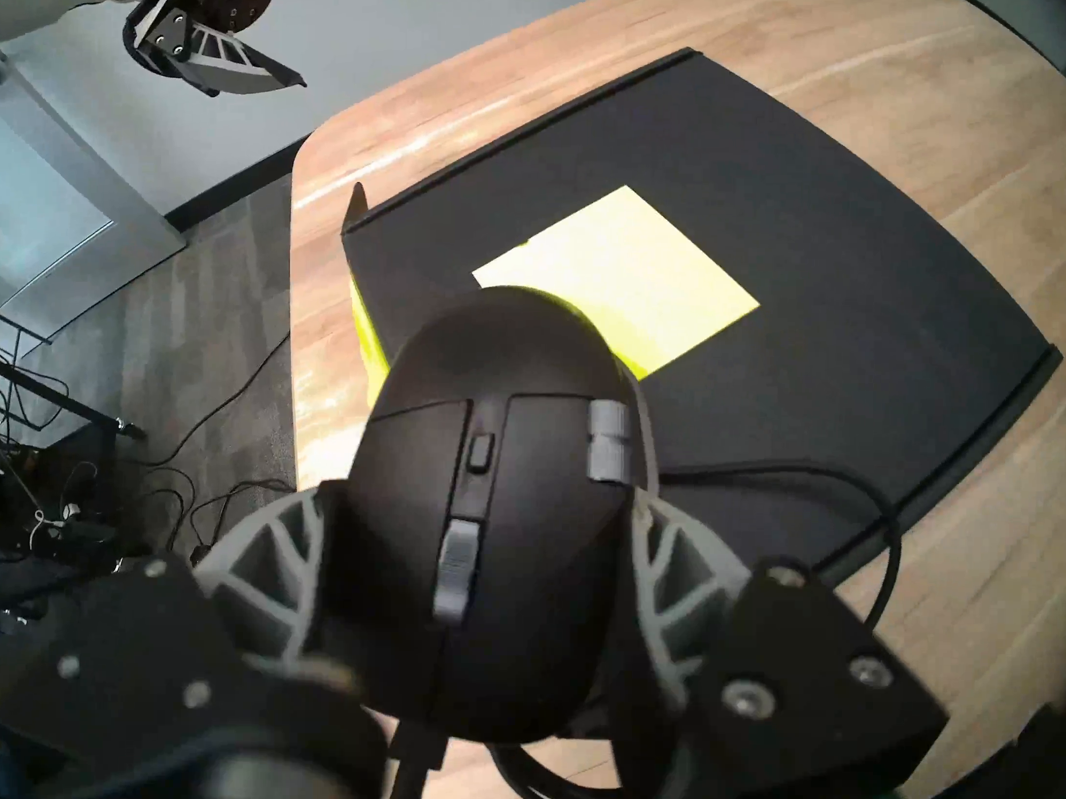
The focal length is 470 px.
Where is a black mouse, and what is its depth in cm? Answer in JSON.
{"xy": [499, 459], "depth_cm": 9.2}
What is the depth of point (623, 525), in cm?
9.6
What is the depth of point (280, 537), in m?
0.085
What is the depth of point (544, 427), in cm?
9.3
